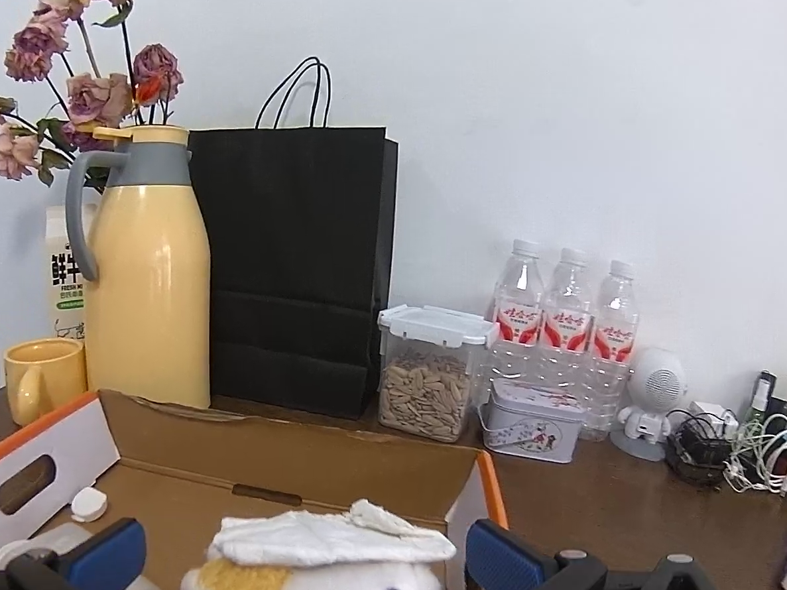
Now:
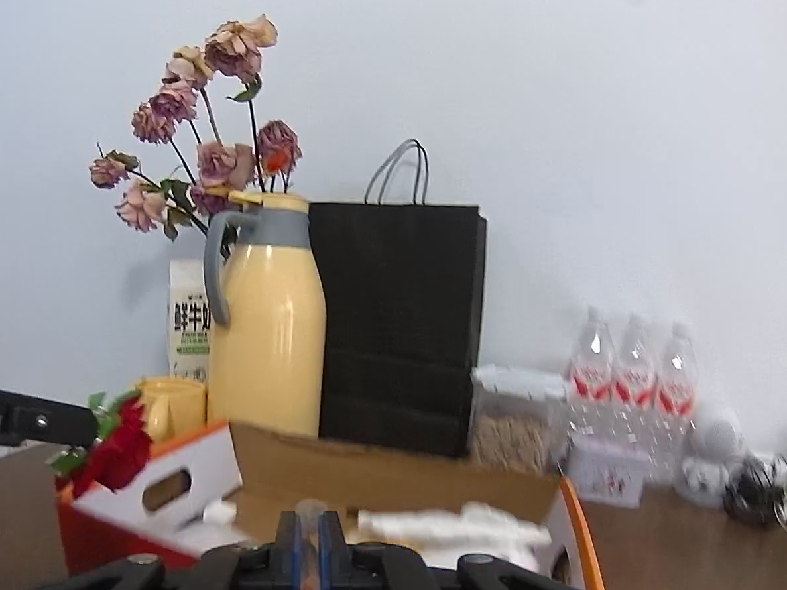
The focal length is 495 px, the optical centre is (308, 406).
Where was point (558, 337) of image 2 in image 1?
[479, 272]
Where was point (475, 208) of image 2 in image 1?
[381, 130]
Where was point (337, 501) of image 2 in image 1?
[224, 478]
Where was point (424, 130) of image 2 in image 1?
[329, 48]
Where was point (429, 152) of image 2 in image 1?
[333, 71]
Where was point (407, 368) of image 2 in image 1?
[306, 311]
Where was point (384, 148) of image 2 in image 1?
[284, 68]
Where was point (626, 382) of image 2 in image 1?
[557, 325]
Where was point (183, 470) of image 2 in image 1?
[45, 456]
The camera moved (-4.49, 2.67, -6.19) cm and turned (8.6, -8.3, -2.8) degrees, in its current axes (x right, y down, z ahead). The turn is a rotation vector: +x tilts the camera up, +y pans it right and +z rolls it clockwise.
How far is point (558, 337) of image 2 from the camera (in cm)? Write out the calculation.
Match in image 1: (479, 272)
Lens distortion: too large to triangulate
Depth ≈ 62.6 cm
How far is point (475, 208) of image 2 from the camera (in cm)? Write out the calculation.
Match in image 1: (381, 130)
Lens distortion: too large to triangulate
Depth ≈ 52.9 cm
